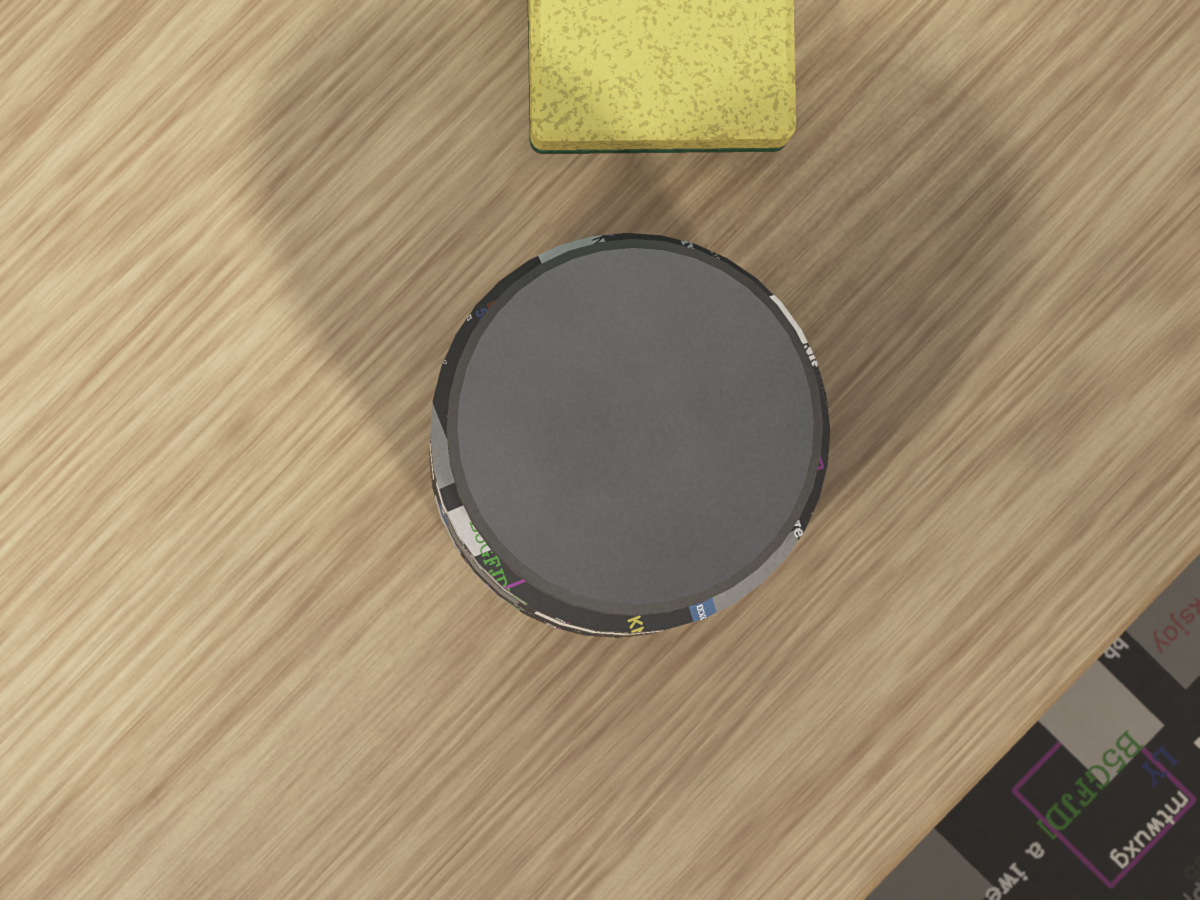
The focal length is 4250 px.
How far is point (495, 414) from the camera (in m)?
0.832
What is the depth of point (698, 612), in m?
0.850
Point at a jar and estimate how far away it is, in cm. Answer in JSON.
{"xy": [627, 435], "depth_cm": 83.3}
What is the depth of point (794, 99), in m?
0.912
